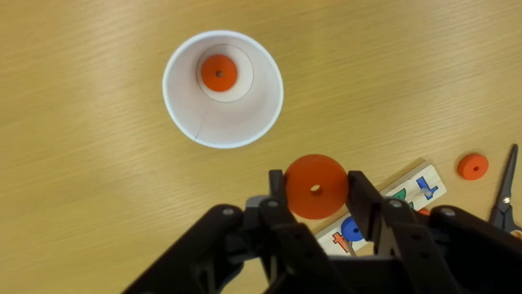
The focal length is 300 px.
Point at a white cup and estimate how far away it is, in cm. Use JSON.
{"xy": [225, 119], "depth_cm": 28.8}
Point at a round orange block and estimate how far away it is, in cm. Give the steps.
Position in the image: (316, 179)
Edge pixels: (313, 154), (320, 218)
Size in pixels = sqrt((320 - 313)^2 + (218 - 154)^2) = 64 px
True size: about 3.6 cm
Distance from the camera = focal length * true size / size in pixels = 300 * 3.6 / 64 = 16.9 cm
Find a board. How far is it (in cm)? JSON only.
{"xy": [419, 187], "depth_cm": 39.4}
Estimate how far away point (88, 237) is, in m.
0.389
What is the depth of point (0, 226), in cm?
37.1
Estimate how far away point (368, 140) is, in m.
0.371
